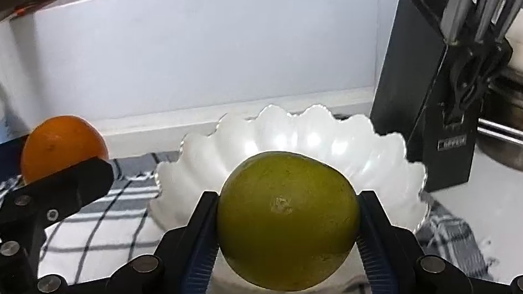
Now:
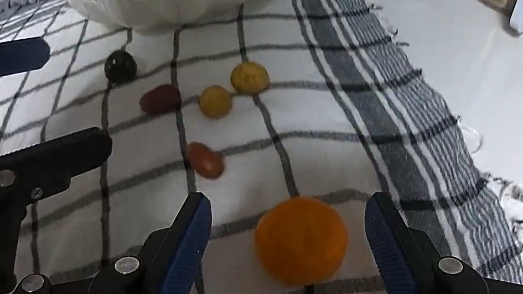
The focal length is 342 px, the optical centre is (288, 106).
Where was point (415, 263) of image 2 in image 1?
on the gripper
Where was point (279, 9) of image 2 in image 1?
hidden
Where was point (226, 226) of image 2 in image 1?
out of view
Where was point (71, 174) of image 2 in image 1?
on the gripper
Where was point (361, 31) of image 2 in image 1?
out of view
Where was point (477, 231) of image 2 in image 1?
out of view
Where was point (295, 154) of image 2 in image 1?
out of view
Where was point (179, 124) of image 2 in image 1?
out of view
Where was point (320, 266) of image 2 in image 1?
out of view
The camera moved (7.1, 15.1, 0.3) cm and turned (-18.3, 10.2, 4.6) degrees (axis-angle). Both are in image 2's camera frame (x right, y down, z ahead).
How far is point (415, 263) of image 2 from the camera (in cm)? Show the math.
Same point in image 1: it moves with the camera, so can't triangulate
Estimated depth ≈ 7.6 cm
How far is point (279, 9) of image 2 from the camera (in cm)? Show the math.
Same point in image 1: hidden, so can't triangulate
Estimated depth ≈ 33.9 cm
